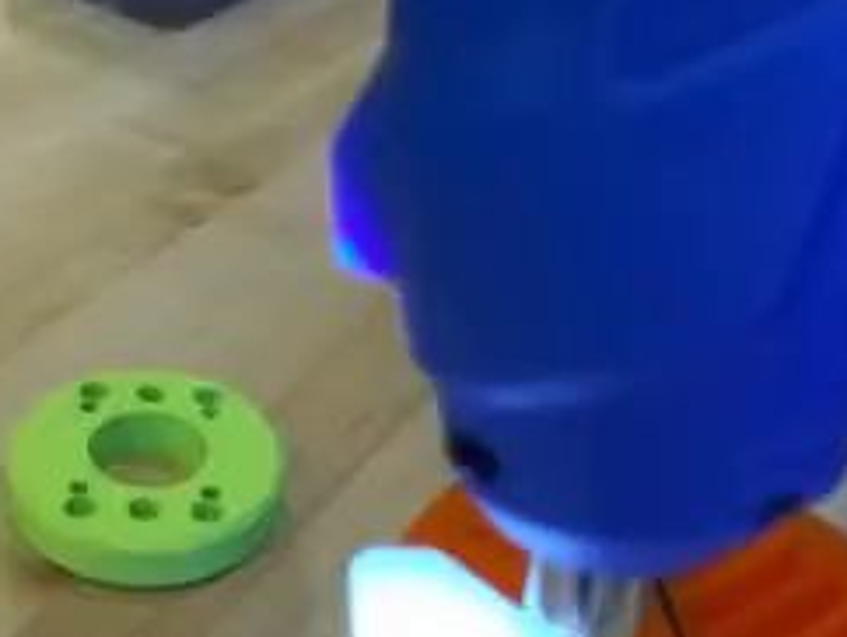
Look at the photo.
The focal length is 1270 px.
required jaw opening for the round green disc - 8.5 centimetres
